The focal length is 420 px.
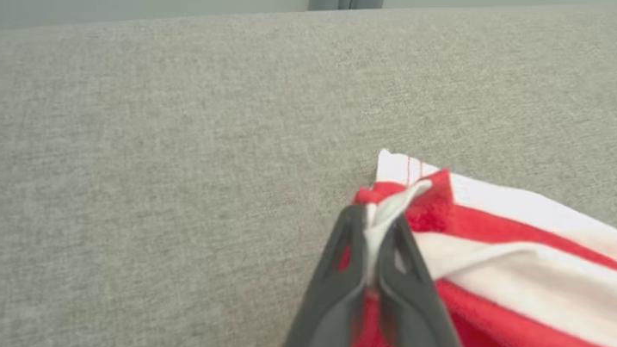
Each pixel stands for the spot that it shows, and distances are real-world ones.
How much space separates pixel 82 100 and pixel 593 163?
230mm

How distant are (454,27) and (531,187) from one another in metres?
0.115

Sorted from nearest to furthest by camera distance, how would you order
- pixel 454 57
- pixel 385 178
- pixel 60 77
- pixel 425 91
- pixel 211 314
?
pixel 211 314
pixel 385 178
pixel 60 77
pixel 425 91
pixel 454 57

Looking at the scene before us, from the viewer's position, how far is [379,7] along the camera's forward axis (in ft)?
1.940

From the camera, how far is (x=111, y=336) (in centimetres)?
12.7

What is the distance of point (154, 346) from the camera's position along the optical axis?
0.126 meters

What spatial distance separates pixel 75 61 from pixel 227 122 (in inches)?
2.82

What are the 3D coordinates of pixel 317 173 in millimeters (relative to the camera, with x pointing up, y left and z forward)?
(0, -3, 168)

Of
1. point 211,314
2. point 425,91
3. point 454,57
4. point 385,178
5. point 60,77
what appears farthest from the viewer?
point 454,57

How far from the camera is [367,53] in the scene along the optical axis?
217 millimetres

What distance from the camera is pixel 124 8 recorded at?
0.533m

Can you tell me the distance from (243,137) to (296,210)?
0.131ft

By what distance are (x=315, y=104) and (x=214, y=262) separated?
8.5 centimetres

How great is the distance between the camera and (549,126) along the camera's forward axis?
0.202m

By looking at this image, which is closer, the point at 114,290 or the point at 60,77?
the point at 114,290

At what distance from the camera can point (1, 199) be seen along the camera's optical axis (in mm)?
149

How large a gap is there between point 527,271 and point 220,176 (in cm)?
11.2

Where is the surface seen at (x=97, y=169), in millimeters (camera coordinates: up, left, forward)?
(1, 76, 160)

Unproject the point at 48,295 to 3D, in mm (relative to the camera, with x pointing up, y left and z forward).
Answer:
(-37, 78, 132)

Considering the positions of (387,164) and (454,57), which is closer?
(387,164)

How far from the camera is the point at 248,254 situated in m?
0.146

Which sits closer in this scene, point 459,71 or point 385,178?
point 385,178

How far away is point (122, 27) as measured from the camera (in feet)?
0.682
